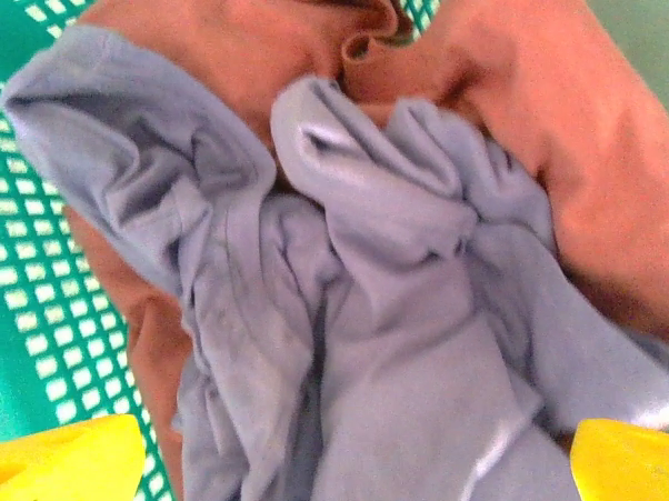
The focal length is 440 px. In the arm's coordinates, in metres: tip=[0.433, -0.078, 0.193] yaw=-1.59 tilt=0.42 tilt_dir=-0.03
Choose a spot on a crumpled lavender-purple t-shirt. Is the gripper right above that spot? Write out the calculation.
Crumpled lavender-purple t-shirt: pixel (389, 333)
Spot straight below the gripper: (358, 353)
Offset right in the image ≈ 0.014 m
Offset up in the image ≈ 0.007 m
Image right, in the arm's axes = (cos(yaw), sin(yaw)) = (cos(-1.59), sin(-1.59)) = (-0.019, -1.000)
Image up, in the arm's axes = (-sin(yaw), cos(yaw)) = (1.000, -0.019)
Move = offset right × image right + offset up × image up = 0.014 × (-0.019, -1.000) + 0.007 × (1.000, -0.019) = (0.007, -0.014) m
New position = tip + move = (0.433, -0.078) + (0.007, -0.014) = (0.440, -0.092) m
Distance to move = √(0.007² + (-0.014)²) = 0.016 m
Lined up (within 0.02 m)? 0.016 < 0.02, so yes
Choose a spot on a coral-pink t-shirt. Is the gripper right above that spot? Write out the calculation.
Coral-pink t-shirt: pixel (578, 167)
Spot straight below the gripper: (358, 353)
Offset right in the image ≈ 0.080 m
Offset up in the image ≈ 0.072 m
Image right, in the arm's axes = (cos(yaw), sin(yaw)) = (cos(-1.59), sin(-1.59)) = (-0.019, -1.000)
Image up, in the arm's axes = (-sin(yaw), cos(yaw)) = (1.000, -0.019)
Move = offset right × image right + offset up × image up = 0.080 × (-0.019, -1.000) + 0.072 × (1.000, -0.019) = (0.070, -0.081) m
New position = tip + move = (0.433, -0.078) + (0.070, -0.081) = (0.503, -0.159) m
Distance to move = √(0.070² + (-0.081)²) = 0.107 m
Lined up (within 0.02 m)? 0.107 ≥ 0.02, so no
